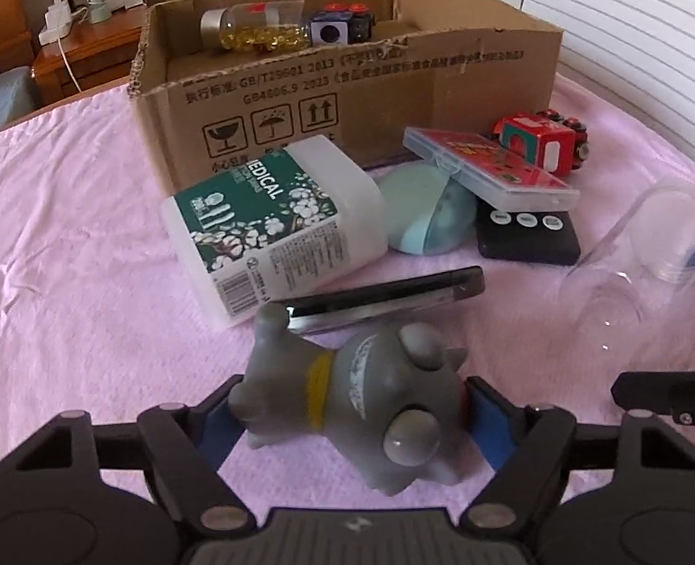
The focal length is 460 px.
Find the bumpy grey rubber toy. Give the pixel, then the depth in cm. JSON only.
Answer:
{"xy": [363, 403], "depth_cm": 11.7}

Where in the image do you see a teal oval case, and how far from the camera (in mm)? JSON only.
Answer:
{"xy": [427, 220], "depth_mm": 195}

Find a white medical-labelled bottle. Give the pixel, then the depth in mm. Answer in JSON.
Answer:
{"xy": [271, 226], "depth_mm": 164}

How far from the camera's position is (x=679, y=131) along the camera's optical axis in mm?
414

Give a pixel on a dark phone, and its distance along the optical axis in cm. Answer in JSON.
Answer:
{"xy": [381, 299], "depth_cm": 15.4}

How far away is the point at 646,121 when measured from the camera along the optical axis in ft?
1.494

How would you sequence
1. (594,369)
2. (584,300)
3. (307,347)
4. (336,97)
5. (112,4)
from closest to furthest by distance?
(307,347) → (594,369) → (584,300) → (336,97) → (112,4)

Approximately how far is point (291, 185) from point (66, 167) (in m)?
0.210

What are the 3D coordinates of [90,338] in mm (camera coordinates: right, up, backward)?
(-116, -26, -182)

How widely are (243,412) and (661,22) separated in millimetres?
574

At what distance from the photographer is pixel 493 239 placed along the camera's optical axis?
20.2 cm

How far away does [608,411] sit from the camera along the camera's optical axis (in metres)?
0.150

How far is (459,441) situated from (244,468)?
7.3 centimetres

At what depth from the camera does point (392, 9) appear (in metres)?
0.411

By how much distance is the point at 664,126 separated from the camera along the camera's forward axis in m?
0.432

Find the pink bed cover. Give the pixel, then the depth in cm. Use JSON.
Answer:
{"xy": [58, 232], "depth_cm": 23.0}

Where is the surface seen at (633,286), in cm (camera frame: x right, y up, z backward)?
(13.8, -0.3, -18.9)

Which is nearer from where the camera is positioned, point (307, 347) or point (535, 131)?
point (307, 347)

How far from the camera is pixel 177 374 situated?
6.69 inches

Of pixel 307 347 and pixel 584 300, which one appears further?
pixel 584 300

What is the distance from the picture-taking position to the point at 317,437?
15.2cm
